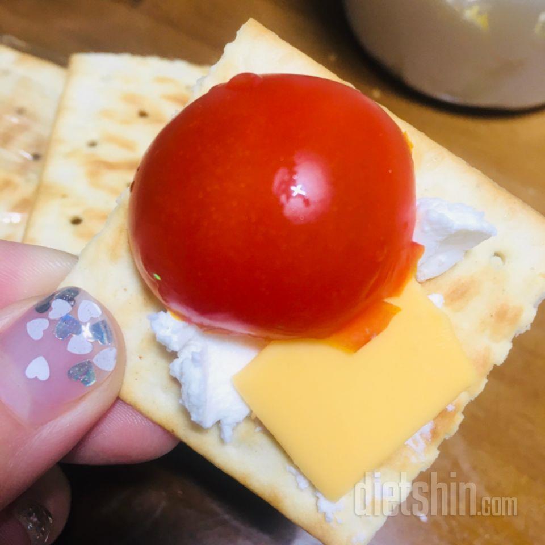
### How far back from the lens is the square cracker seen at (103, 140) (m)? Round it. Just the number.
0.15

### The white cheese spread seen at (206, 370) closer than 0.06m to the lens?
No.

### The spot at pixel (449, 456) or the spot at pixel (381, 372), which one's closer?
spot at pixel (381, 372)

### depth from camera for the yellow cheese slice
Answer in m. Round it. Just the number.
0.10

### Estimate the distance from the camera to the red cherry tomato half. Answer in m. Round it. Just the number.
0.09

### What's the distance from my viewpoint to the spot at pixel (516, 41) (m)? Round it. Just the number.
0.13

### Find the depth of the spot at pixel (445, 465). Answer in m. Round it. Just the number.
0.14

